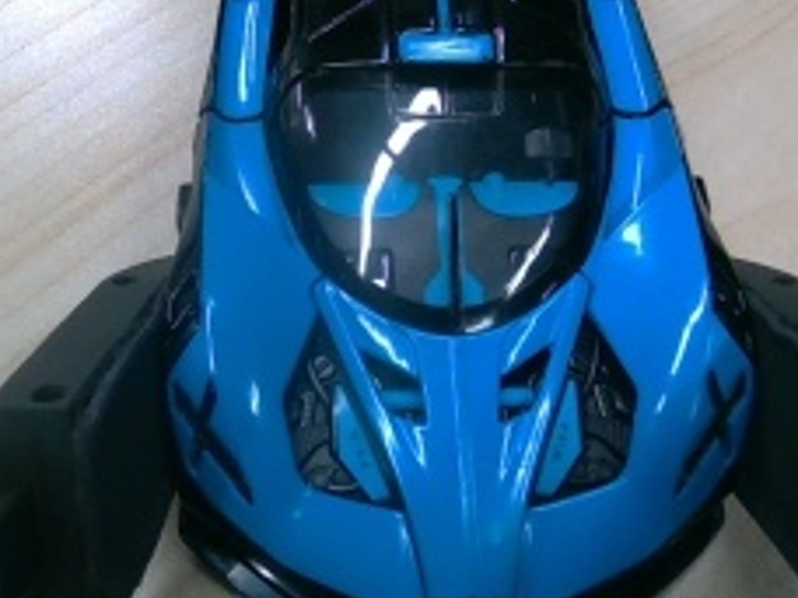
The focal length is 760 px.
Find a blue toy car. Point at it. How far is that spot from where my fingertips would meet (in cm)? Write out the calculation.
Where the fingertips would meet: at (436, 309), depth ~ 11.4 cm
Blue toy car: at (460, 358), depth ~ 7.7 cm
Forward = object depth - fingertip depth = 7.7 - 11.4 = -3.7 cm
Right of the fingertips ~ -0.1 cm
Down from the fingertips ~ 0.3 cm
Straight-line distance = sqrt(forward**2 + right**2 + down**2) = sqrt((-3.7)**2 + (-0.1)**2 + 0.3**2) = 3.7 cm
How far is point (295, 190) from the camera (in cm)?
8.5
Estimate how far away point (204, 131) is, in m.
0.092
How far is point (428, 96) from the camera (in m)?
0.085
